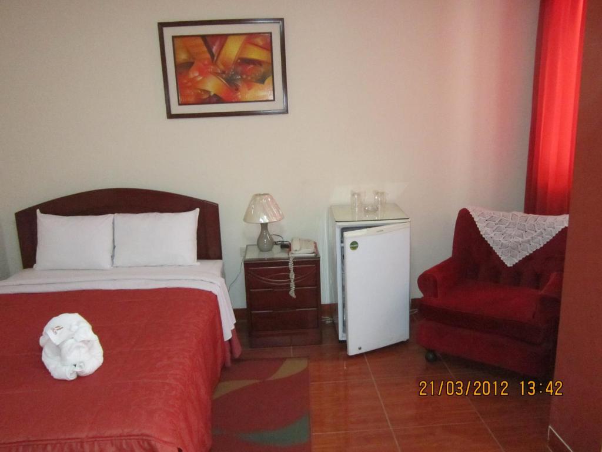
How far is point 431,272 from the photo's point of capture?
112 inches

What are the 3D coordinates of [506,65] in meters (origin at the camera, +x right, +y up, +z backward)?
(1.44, 1.12, -3.33)

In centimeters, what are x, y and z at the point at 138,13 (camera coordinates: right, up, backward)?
(-109, 142, -319)

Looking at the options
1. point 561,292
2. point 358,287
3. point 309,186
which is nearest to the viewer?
point 561,292

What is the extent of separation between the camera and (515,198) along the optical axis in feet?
11.6

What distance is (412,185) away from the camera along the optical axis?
3.50 meters

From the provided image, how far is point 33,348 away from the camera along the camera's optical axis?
215cm

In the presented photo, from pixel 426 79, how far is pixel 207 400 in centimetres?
252

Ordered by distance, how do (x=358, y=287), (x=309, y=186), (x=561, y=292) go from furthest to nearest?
(x=309, y=186) → (x=358, y=287) → (x=561, y=292)

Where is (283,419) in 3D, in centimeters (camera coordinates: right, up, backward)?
(-9, -100, -245)

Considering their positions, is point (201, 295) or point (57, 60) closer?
point (201, 295)

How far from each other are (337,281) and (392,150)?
105 cm

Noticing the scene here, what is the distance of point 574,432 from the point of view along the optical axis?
2012mm

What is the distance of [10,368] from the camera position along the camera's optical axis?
1.98 metres

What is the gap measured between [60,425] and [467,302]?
2.11m

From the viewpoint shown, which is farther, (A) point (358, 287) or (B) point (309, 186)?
(B) point (309, 186)

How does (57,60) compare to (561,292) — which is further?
(57,60)

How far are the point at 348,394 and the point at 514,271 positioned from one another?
1.30m

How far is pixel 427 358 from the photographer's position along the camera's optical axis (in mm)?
2936

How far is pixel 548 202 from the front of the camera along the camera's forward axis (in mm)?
3131

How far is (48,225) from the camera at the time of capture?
10.5 ft

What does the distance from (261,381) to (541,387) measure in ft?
5.14

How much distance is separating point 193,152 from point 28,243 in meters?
1.34
